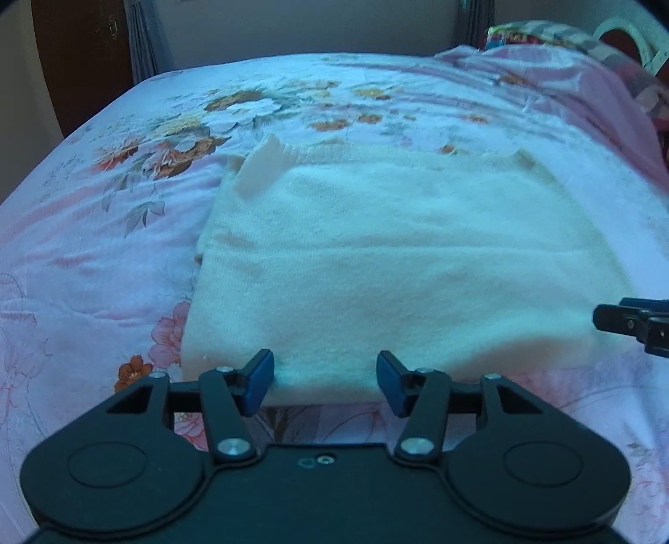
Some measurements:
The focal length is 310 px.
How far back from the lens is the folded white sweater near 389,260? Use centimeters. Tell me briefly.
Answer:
The folded white sweater near 389,260 appears at a camera distance of 21.8 cm.
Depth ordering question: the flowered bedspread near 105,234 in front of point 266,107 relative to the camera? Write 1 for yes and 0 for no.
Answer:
1
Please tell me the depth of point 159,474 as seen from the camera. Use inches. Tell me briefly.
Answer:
The camera is separated from point 159,474 by 1.8 in.
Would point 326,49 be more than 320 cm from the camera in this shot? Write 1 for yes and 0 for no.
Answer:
0
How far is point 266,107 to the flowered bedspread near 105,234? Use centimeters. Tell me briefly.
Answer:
Taking depth into account, point 266,107 and the flowered bedspread near 105,234 are 34.6 cm apart.
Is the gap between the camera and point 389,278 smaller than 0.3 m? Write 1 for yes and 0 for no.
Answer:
1
